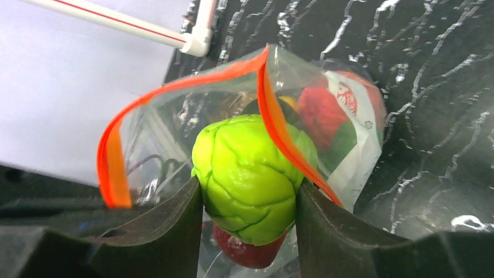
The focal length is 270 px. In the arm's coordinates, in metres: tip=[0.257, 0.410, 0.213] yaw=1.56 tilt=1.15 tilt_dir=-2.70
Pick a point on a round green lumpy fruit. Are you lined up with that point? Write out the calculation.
Round green lumpy fruit: at (248, 176)
Where the gripper would land if lowered vertically: (376, 175)
Error right in the picture ≈ 0.019 m, after correcting for the viewing angle (in raw pixels, the point is left of the landing spot)
Error up in the picture ≈ 0.003 m
Picture right, in the arm's axes = (cos(yaw), sin(yaw)) = (cos(1.56), sin(1.56)) = (0.011, 1.000)
Picture up, in the arm's axes = (-sin(yaw), cos(yaw)) = (-1.000, 0.011)
Move = error right · picture right + error up · picture up = 0.019 · (0.011, 1.000) + 0.003 · (-1.000, 0.011) = (-0.003, 0.019) m
New position = tip + move = (0.257, 0.410) + (-0.003, 0.019) = (0.254, 0.429) m
Distance to move = √((-0.003)² + 0.019²) = 0.019 m
Lined up (within 0.02 m)? 0.019 < 0.02, so yes
